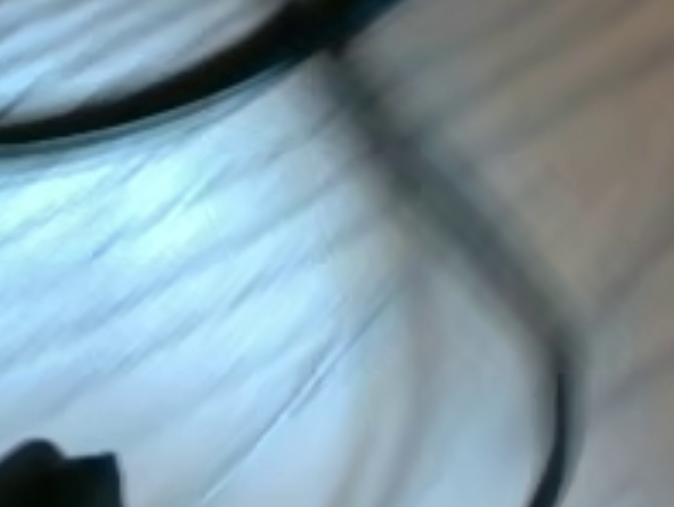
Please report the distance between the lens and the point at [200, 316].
Approximately 14.7 cm.

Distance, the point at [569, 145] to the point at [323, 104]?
Close to 4.2 cm.

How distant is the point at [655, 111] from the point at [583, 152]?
They're about 1.4 cm apart.

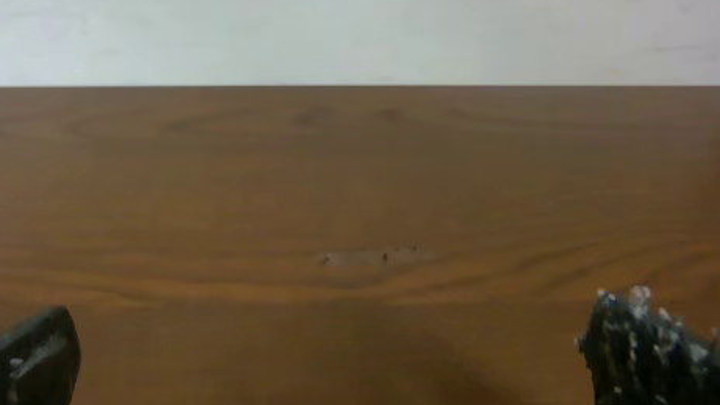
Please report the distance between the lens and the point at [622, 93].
Approximately 62.8 cm.

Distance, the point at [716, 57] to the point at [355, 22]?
Close to 44.2 cm.

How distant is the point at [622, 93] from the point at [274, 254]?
They're about 49.1 cm apart.

